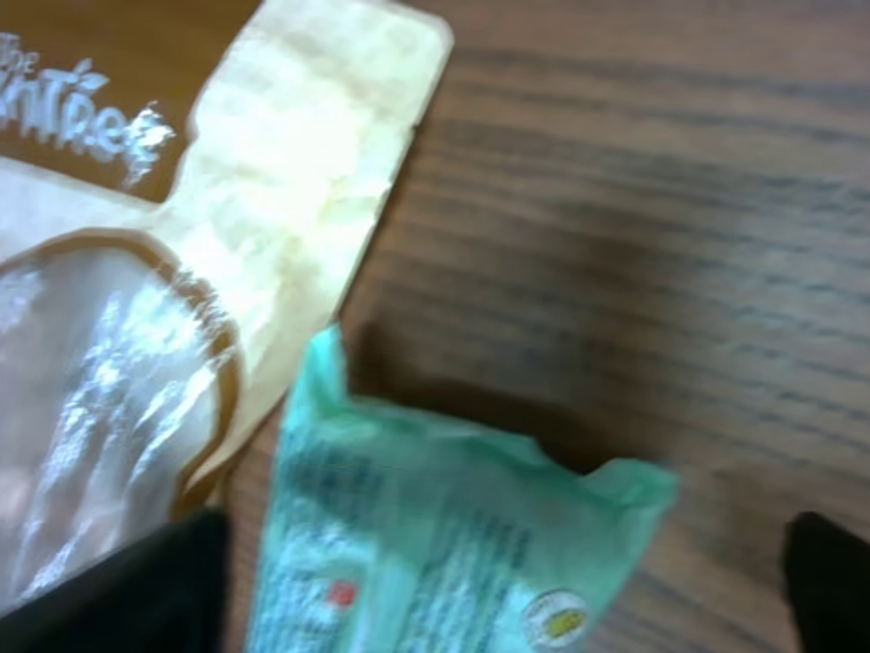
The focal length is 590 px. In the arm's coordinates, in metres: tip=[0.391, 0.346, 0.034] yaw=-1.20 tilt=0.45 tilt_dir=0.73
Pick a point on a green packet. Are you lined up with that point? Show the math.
Green packet: pixel (444, 546)
Going straight down, the gripper lands at: (531, 518)
Offset right in the picture ≈ -0.016 m
Offset up in the picture ≈ -0.006 m
Picture right, in the arm's axes = (cos(yaw), sin(yaw)) = (cos(-1.20), sin(-1.20)) = (0.362, -0.932)
Picture up, in the arm's axes = (-sin(yaw), cos(yaw)) = (0.932, 0.362)
Move = offset right * picture right + offset up * picture up = -0.016 * (0.362, -0.932) + (-0.006) * (0.932, 0.362) = (-0.011, 0.013) m
New position = tip + move = (0.391, 0.346) + (-0.011, 0.013) = (0.380, 0.359) m
Length of the move = sqrt((-0.011)^2 + 0.013^2) = 0.017 m
Lined up (within 0.02 m)? 0.017 < 0.02, so yes
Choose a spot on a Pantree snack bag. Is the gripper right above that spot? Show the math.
Pantree snack bag: pixel (178, 129)
Going straight down, the gripper lands at: (531, 518)
Offset right in the picture ≈ -0.080 m
Offset up in the picture ≈ 0.076 m
Picture right, in the arm's axes = (cos(yaw), sin(yaw)) = (cos(-1.20), sin(-1.20)) = (0.362, -0.932)
Picture up, in the arm's axes = (-sin(yaw), cos(yaw)) = (0.932, 0.362)
Move = offset right * picture right + offset up * picture up = -0.080 * (0.362, -0.932) + 0.076 * (0.932, 0.362) = (0.042, 0.102) m
New position = tip + move = (0.391, 0.346) + (0.042, 0.102) = (0.433, 0.448) m
Length of the move = sqrt(0.042^2 + 0.102^2) = 0.110 m
Lined up (within 0.02 m)? 0.110 >= 0.02, so no
